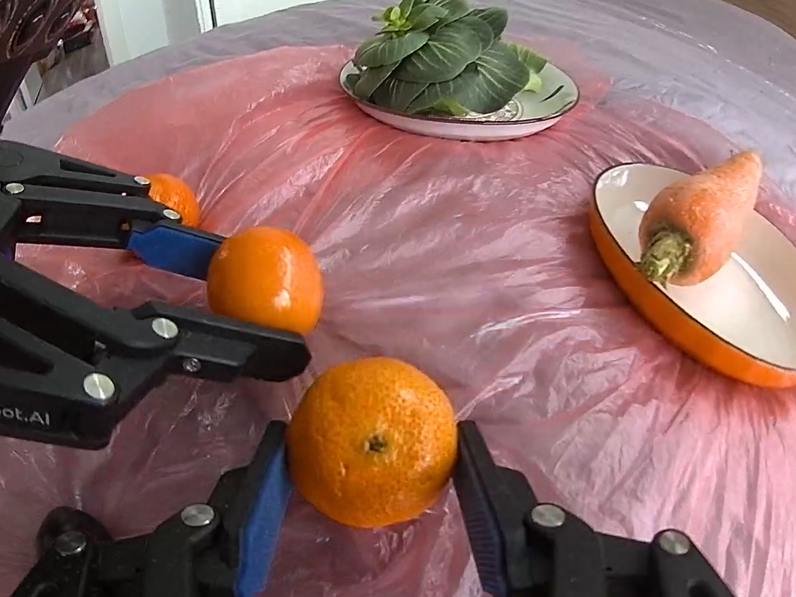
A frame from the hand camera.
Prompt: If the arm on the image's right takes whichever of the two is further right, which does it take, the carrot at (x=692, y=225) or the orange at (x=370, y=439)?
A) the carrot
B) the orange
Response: A

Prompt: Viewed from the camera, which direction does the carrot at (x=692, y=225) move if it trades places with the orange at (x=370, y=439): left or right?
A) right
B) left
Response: B

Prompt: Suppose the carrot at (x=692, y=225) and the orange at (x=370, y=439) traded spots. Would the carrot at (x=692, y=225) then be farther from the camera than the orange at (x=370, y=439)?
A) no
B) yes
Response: A

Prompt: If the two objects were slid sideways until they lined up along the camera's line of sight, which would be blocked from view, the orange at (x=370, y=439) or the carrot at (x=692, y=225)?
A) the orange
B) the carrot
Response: B

